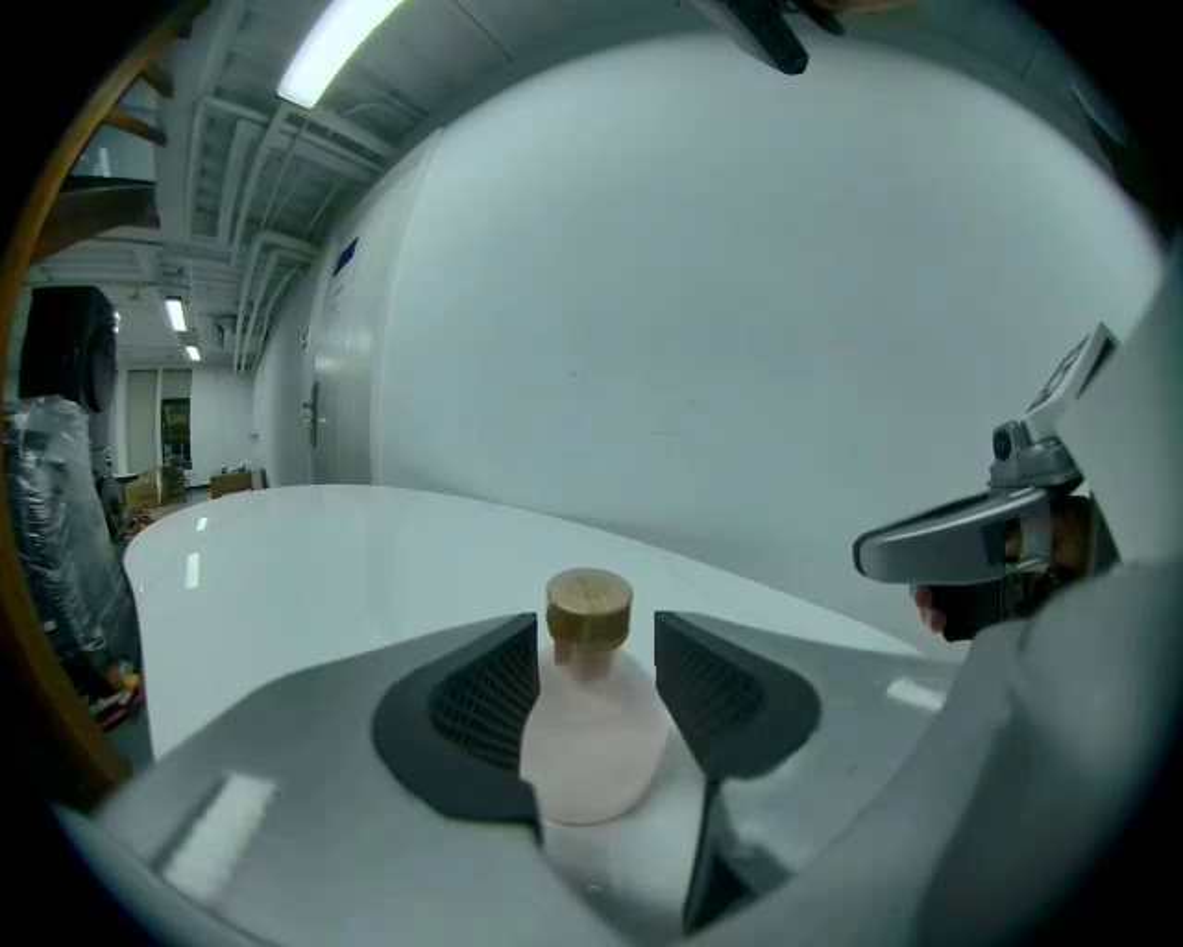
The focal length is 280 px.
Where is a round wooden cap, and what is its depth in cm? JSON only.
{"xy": [586, 613], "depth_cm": 8.2}
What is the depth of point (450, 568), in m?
0.281
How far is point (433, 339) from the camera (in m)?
0.583
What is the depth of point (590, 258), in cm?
41.0
